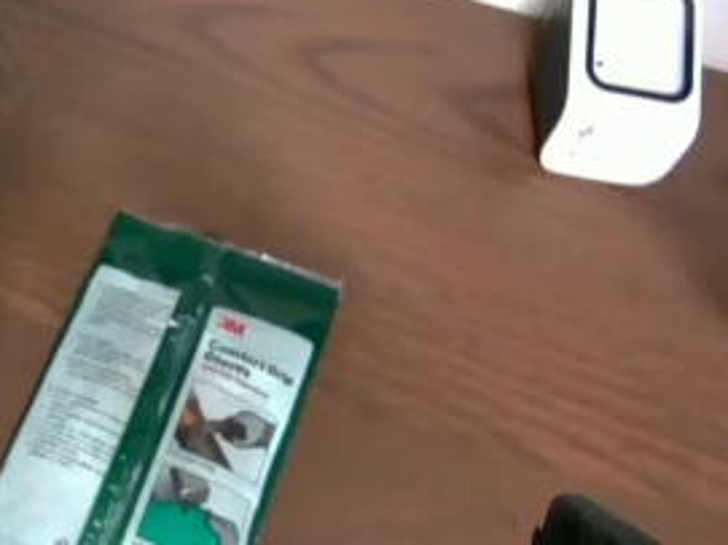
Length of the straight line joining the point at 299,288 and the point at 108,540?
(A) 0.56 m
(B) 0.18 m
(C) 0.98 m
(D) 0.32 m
(B)

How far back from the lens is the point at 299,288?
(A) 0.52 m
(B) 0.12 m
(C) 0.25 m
(A)

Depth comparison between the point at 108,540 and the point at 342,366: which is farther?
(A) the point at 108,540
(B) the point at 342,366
(B)

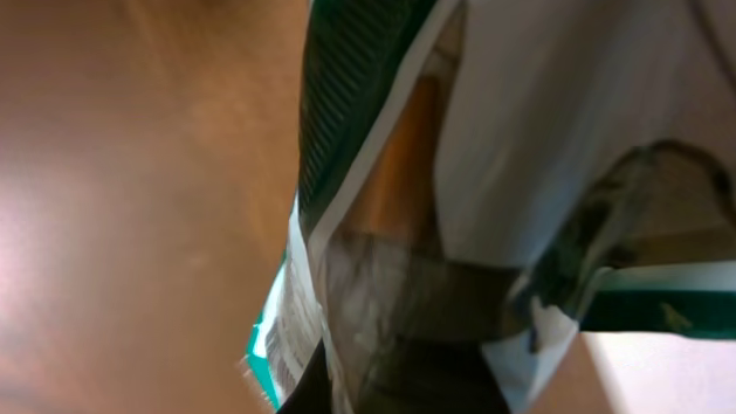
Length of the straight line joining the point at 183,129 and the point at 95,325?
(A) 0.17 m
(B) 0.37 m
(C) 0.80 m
(A)

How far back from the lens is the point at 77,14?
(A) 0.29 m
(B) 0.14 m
(A)

